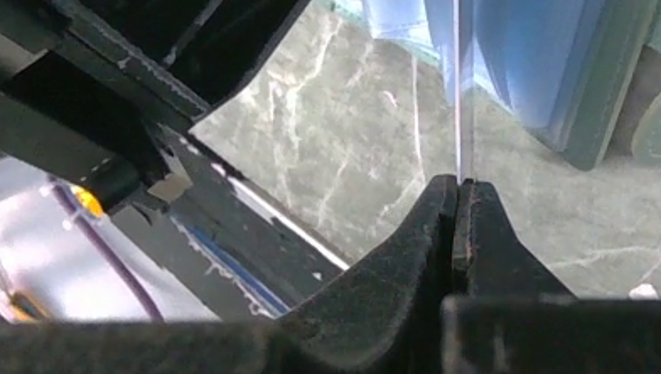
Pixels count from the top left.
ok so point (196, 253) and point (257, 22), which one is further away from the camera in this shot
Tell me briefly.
I'd go with point (196, 253).
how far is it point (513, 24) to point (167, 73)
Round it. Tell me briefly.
Roughly 8cm.
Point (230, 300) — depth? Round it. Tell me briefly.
It's roughly 42cm from the lens.
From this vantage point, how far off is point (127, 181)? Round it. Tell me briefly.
Point (127, 181) sits about 16cm away.
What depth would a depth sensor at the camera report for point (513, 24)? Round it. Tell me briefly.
18cm, roughly.
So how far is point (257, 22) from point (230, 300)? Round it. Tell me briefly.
Just about 26cm.
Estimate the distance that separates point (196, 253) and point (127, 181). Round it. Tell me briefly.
Roughly 27cm.
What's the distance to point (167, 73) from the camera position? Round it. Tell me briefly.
Somewhere near 16cm.
